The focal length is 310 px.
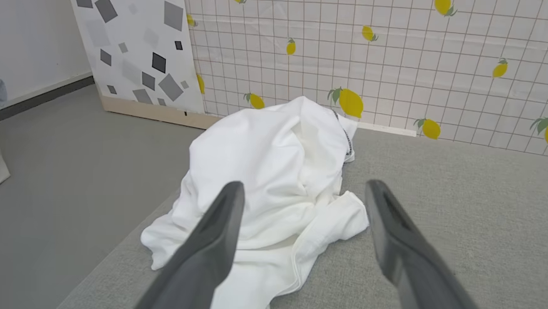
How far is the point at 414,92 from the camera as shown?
886 mm

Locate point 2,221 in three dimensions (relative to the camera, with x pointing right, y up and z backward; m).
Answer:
(-0.795, -0.196, -0.901)

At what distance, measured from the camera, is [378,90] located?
923mm

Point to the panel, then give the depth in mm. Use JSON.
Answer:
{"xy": [456, 48], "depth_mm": 789}

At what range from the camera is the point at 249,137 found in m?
0.344

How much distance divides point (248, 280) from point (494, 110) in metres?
0.897

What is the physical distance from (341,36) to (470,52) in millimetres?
347

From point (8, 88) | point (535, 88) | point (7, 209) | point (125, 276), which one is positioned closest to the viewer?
point (125, 276)

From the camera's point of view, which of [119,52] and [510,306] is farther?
[119,52]

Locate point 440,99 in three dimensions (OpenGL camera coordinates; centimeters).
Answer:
(48.4, 16.2, -86.6)

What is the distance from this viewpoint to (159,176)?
1.051 m

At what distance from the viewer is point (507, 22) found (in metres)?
0.719

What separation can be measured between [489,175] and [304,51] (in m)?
0.710

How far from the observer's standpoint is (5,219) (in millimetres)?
909

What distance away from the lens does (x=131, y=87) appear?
1.303 meters

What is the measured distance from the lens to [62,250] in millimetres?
799

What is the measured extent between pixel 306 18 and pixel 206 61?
1.308 feet

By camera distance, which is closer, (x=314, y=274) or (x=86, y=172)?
(x=314, y=274)
